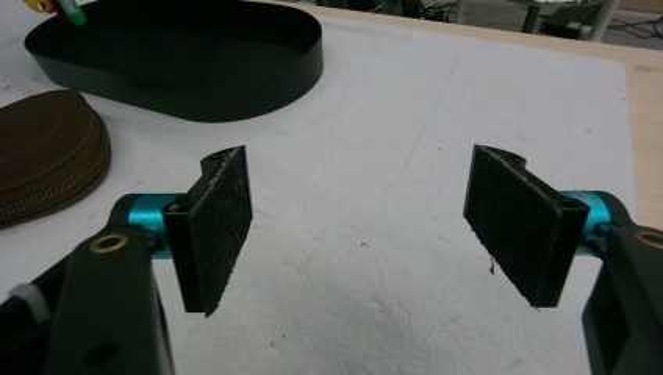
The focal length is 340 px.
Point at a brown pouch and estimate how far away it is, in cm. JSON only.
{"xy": [53, 133], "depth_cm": 21.1}
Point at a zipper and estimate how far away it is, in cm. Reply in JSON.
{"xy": [19, 207], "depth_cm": 18.9}
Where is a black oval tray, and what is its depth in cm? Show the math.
Pixel: (218, 63)
Endpoints: (36, 59), (322, 62)
Size in the image = √((322 − 36)² + (62 − 59)²) = 286 px
Actual size ≈ 24.7 cm
Distance = focal length × actual size / size in the image = 340 × 24.7 / 286 = 29.4 cm
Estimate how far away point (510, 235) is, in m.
0.089
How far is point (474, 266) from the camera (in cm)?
16.0
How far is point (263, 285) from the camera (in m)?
0.161
